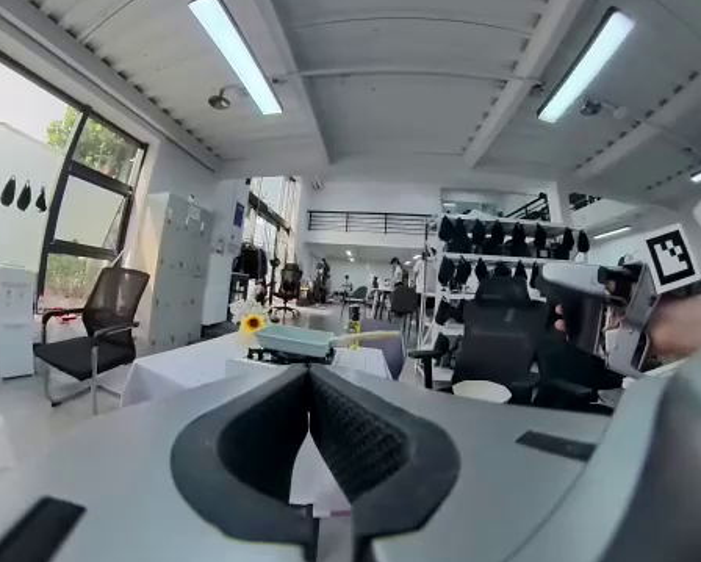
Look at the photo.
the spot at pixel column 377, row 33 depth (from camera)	123cm.
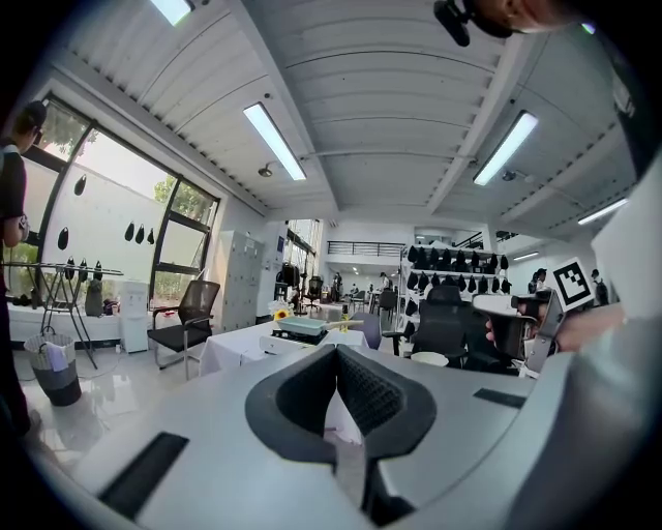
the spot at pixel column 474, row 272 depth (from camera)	221cm.
